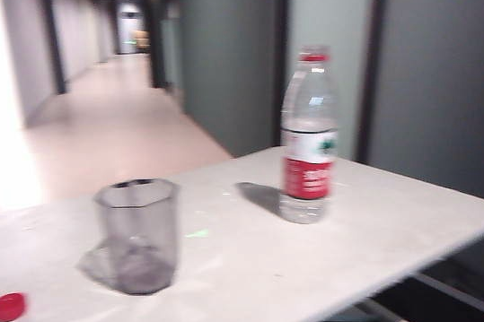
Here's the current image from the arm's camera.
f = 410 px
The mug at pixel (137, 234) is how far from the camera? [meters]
0.394 meters

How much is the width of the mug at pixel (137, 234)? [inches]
2.8 inches

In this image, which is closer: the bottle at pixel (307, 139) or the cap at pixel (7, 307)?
the cap

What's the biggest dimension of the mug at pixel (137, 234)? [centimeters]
12.1 centimeters

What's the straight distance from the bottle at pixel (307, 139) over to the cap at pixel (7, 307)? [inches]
15.0 inches

